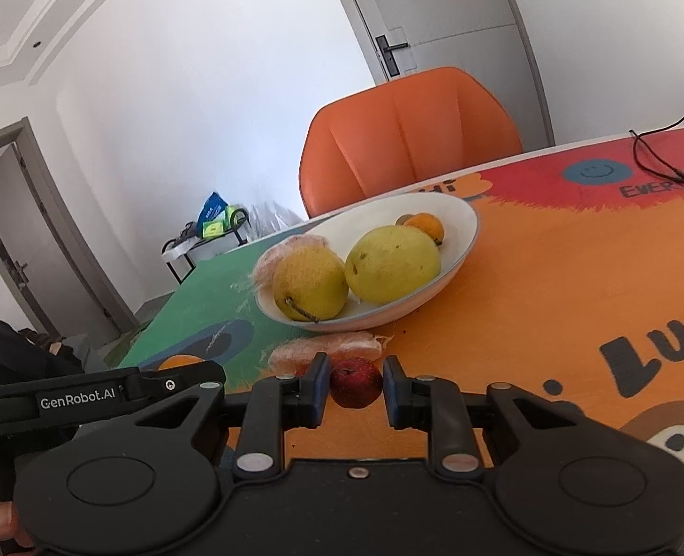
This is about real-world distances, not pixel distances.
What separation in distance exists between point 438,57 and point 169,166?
173.6 cm

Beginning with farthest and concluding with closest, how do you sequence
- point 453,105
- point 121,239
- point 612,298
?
point 121,239 > point 453,105 > point 612,298

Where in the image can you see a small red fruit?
[356,382]

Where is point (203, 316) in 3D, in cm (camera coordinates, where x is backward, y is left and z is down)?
(-41.2, 17.4, 4.8)

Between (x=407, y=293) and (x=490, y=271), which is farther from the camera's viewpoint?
(x=490, y=271)

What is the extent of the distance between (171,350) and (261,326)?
5.13 inches

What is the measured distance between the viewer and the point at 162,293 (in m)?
2.568

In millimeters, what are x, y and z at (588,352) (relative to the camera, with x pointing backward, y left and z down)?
(-162, -142, 43)

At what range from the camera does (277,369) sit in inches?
9.38

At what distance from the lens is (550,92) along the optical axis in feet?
4.534

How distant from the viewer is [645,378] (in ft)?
0.419

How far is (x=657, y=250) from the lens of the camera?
0.621ft

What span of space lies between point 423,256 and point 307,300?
3.37 inches

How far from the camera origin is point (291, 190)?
199.5 centimetres

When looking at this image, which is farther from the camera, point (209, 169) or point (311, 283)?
point (209, 169)

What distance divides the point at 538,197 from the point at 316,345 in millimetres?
285

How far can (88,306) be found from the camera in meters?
2.386

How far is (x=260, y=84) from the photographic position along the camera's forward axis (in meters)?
1.676
